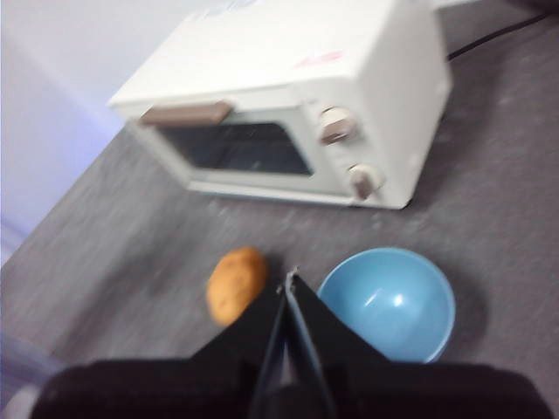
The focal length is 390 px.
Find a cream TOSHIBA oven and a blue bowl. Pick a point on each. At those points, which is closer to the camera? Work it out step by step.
Cream TOSHIBA oven: at (311, 100), depth ≈ 35.1 cm
Blue bowl: at (389, 294), depth ≈ 39.3 cm
Comparison: 35.1 < 39.3
Closer to the camera: cream TOSHIBA oven
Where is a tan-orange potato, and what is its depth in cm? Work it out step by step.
Position in the image: (238, 279)
Opposite edges: (210, 311), (259, 253)
Span in the image = √((259 − 210)² + (311 − 253)²) = 76 px
Physical span ≈ 8.5 cm
Depth = focal length × physical span ÷ span in the image = 390 × 8.5 ÷ 76 = 43.6 cm
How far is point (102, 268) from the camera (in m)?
0.645
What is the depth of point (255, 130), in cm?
43.6
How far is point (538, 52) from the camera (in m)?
0.529
